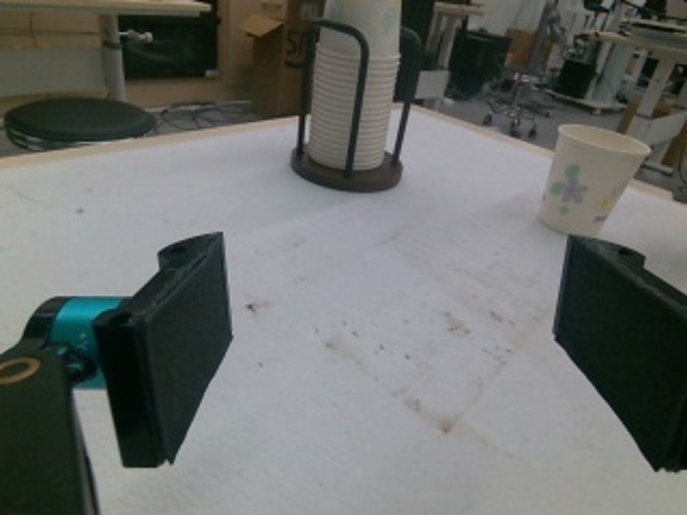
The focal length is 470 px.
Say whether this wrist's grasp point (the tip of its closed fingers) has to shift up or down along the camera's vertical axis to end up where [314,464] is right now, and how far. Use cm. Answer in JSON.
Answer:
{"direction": "down", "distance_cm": 7.3}

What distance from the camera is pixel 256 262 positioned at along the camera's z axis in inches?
11.65

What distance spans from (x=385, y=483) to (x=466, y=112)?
359.3cm

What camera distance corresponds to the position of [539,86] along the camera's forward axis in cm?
392.1

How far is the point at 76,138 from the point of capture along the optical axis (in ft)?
3.30

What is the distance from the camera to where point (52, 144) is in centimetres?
100.1

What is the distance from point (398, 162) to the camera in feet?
1.47

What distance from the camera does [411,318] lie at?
0.27m

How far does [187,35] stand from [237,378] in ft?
9.28

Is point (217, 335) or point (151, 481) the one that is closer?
point (217, 335)

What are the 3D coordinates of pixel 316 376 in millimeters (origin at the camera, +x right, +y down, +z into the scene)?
(-13, 56, 221)

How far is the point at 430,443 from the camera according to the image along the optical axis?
7.77 inches

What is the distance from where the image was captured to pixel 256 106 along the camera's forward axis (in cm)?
287.2

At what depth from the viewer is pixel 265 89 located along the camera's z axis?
2758mm

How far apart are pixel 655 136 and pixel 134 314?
316.6 centimetres

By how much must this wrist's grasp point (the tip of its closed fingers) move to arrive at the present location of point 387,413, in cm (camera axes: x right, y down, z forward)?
(0.8, 6.2, 9.4)

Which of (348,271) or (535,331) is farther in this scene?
(348,271)

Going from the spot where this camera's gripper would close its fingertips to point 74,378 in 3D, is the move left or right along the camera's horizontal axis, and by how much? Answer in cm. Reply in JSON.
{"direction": "left", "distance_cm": 5.5}

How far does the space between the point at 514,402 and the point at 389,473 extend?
0.257ft

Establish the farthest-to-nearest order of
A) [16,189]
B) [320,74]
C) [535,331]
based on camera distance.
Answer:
1. [320,74]
2. [16,189]
3. [535,331]

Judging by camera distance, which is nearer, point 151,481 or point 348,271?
point 151,481

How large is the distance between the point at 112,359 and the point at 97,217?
28.2cm

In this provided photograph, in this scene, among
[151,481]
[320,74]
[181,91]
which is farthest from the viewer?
[181,91]

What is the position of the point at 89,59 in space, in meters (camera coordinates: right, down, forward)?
(-0.971, -0.759, 1.787)

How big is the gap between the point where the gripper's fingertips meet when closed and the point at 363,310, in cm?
15.8

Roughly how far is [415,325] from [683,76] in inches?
157.55

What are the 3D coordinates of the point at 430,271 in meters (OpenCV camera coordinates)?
(0.059, 0.009, 0.316)
